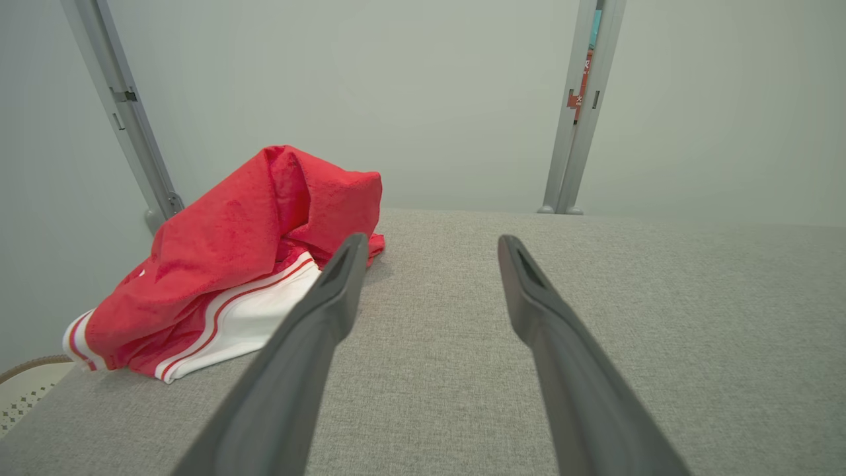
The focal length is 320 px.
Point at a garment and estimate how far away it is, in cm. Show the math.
Position in the image: (198, 306)
Endpoints: (104, 368), (359, 172)
Span in the image = sqrt((359 - 104)^2 + (368 - 172)^2) = 322 px
Real span ≈ 25.2 cm
Distance from the camera = focal length * real span / span in the image = 320 * 25.2 / 322 = 25.0 cm
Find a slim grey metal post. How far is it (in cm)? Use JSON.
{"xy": [89, 15], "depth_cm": 60.0}
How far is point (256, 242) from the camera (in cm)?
25.7
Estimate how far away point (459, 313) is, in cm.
28.9
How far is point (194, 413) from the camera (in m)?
0.219
